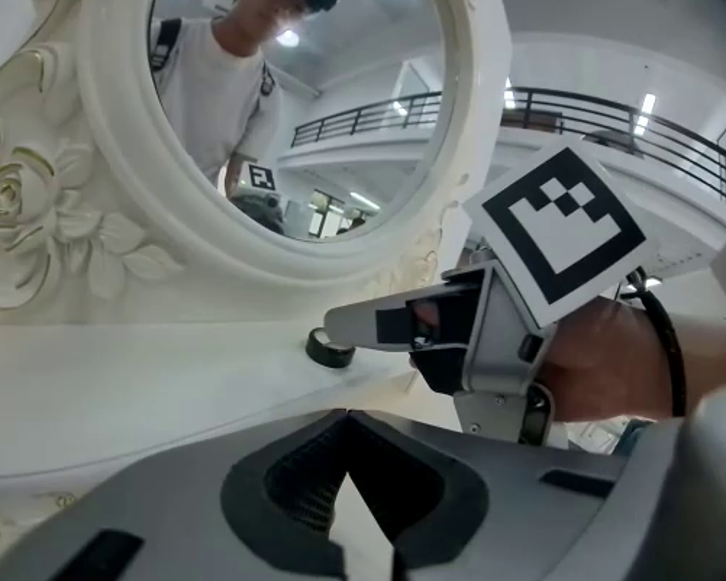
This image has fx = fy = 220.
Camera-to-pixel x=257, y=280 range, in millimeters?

about 192 mm

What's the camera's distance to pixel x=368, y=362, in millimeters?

about 231 mm

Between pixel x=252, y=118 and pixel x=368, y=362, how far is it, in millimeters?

about 689 mm

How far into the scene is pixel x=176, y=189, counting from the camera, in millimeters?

about 112 mm

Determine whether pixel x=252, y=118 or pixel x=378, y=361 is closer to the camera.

pixel x=378, y=361

